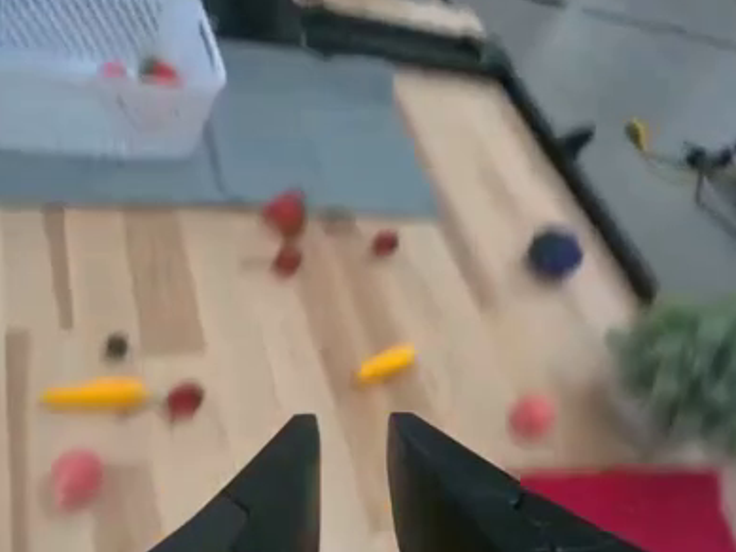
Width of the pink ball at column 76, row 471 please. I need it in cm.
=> The width across the pink ball at column 76, row 471 works out to 2.7 cm.
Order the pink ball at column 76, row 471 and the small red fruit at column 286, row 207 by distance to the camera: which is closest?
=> When the pink ball at column 76, row 471 and the small red fruit at column 286, row 207 are compared by distance to the camera, the closer is the pink ball.
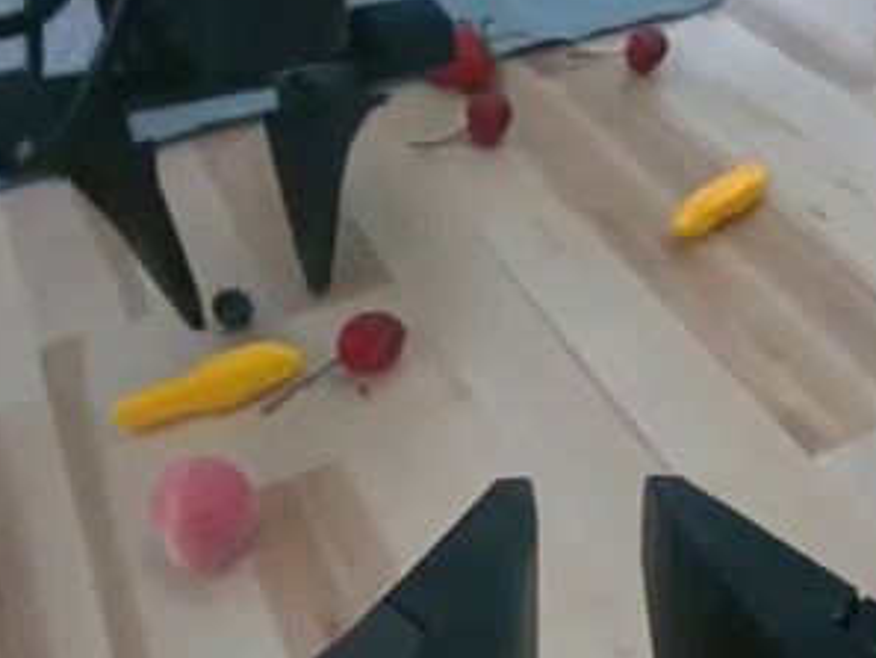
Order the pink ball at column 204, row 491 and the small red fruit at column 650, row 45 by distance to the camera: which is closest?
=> When the pink ball at column 204, row 491 and the small red fruit at column 650, row 45 are compared by distance to the camera, the closer is the pink ball.
